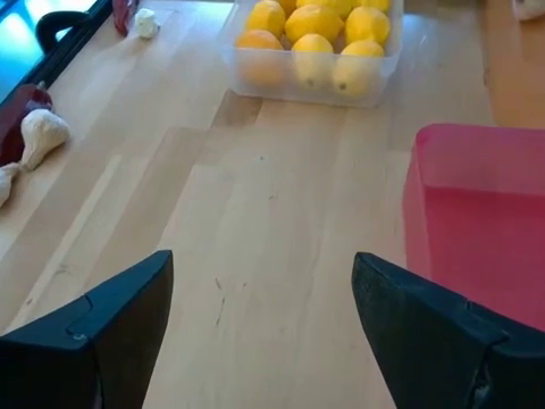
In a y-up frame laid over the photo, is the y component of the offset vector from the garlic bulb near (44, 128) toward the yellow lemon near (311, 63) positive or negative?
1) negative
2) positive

2

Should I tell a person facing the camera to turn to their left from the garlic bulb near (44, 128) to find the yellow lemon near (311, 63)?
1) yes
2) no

1

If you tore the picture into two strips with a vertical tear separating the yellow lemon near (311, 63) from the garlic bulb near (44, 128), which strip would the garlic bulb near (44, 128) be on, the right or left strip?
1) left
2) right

1

